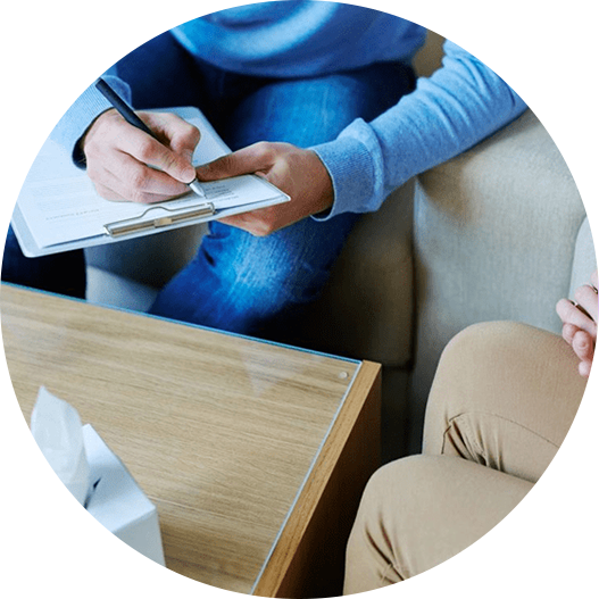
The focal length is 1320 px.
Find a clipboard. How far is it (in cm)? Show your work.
Location: (124, 211)
Edge pixels: (13, 214), (288, 196)
Apparent size = √((288 - 13)² + (214 - 196)²) = 276 px
Actual size ≈ 22.9 cm
Distance = focal length · actual size / apparent size = 1320 · 22.9 / 276 = 109.5 cm
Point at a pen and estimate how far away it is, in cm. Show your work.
Location: (135, 122)
Edge pixels: (98, 80), (205, 197)
Apparent size = √((205 - 98)² + (197 - 80)²) = 159 px
Actual size ≈ 13.4 cm
Distance = focal length · actual size / apparent size = 1320 · 13.4 / 159 = 111.2 cm
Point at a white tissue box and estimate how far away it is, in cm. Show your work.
Location: (121, 506)
Edge pixels: (82, 429), (161, 579)
Apparent size = √((161 - 82)² + (579 - 429)²) = 170 px
Actual size ≈ 13.7 cm
Distance = focal length · actual size / apparent size = 1320 · 13.7 / 170 = 106.4 cm
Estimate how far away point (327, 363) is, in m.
1.22
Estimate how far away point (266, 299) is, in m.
1.18
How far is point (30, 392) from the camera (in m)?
1.17
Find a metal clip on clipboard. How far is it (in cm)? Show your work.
Location: (157, 222)
Edge pixels: (106, 231), (214, 209)
Apparent size = √((214 - 106)² + (231 - 209)²) = 110 px
Actual size ≈ 9.1 cm
Distance = focal length · actual size / apparent size = 1320 · 9.1 / 110 = 109.2 cm
